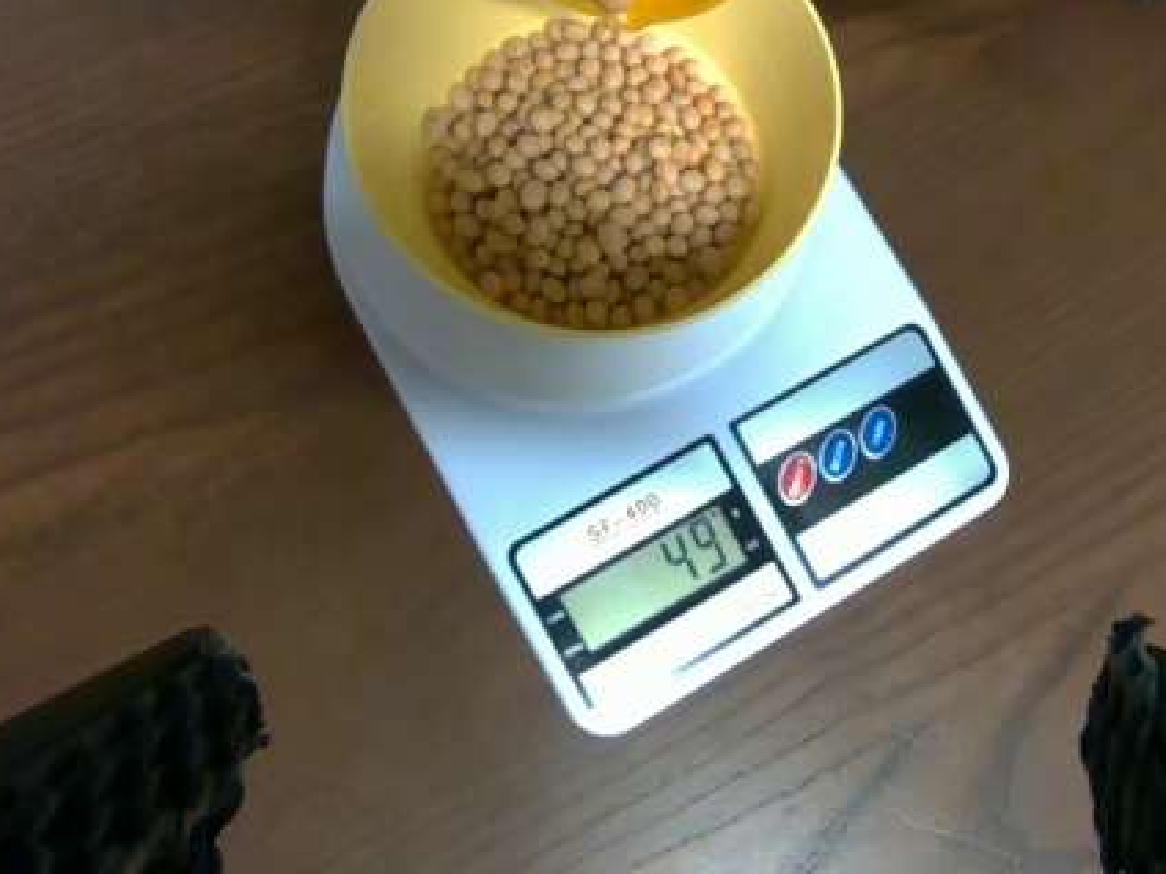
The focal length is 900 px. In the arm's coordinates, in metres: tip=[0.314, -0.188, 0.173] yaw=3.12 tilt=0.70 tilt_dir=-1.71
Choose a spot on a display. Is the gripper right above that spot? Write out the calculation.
Display: at (672, 553)
Going straight down, the gripper lands at: (616, 635)
Offset right in the image ≈ 0.015 m
Offset up in the image ≈ 0.023 m
Image right, in the arm's axes = (cos(yaw), sin(yaw)) = (cos(3.12), sin(3.12)) = (-1.000, 0.022)
Image up, in the arm's axes = (-sin(yaw), cos(yaw)) = (-0.022, -1.000)
Move = offset right · image right + offset up · image up = 0.015 · (-1.000, 0.022) + 0.023 · (-0.022, -1.000) = (-0.016, -0.023) m
Goal = tip + move = (0.314, -0.188) + (-0.016, -0.023) = (0.298, -0.211) m
Length of the move = √((-0.016)² + (-0.023)²) = 0.028 m
Lined up (within 0.02 m)? 0.028 ≥ 0.02, so no
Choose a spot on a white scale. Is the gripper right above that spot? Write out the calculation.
White scale: at (895, 435)
Going straight down, the gripper lands at: (616, 635)
Offset right in the image ≈ 0.082 m
Offset up in the image ≈ 0.058 m
Image right, in the arm's axes = (cos(yaw), sin(yaw)) = (cos(3.12), sin(3.12)) = (-1.000, 0.022)
Image up, in the arm's axes = (-sin(yaw), cos(yaw)) = (-0.022, -1.000)
Move = offset right · image right + offset up · image up = 0.082 · (-1.000, 0.022) + 0.058 · (-0.022, -1.000) = (-0.083, -0.056) m
Goal = tip + move = (0.314, -0.188) + (-0.083, -0.056) = (0.231, -0.244) m
Length of the move = √((-0.083)² + (-0.056)²) = 0.100 m
Lined up (within 0.02 m)? 0.100 ≥ 0.02, so no
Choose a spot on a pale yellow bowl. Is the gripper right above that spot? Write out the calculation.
Pale yellow bowl: at (386, 50)
Going straight down, the gripper lands at: (616, 635)
Offset right in the image ≈ -0.060 m
Offset up in the image ≈ 0.139 m
Image right, in the arm's axes = (cos(yaw), sin(yaw)) = (cos(3.12), sin(3.12)) = (-1.000, 0.022)
Image up, in the arm's axes = (-sin(yaw), cos(yaw)) = (-0.022, -1.000)
Move = offset right · image right + offset up · image up = -0.060 · (-1.000, 0.022) + 0.139 · (-0.022, -1.000) = (0.057, -0.140) m
Goal = tip + move = (0.314, -0.188) + (0.057, -0.140) = (0.371, -0.328) m
Length of the move = √(0.057² + (-0.140)²) = 0.151 m
Lined up (within 0.02 m)? 0.151 ≥ 0.02, so no
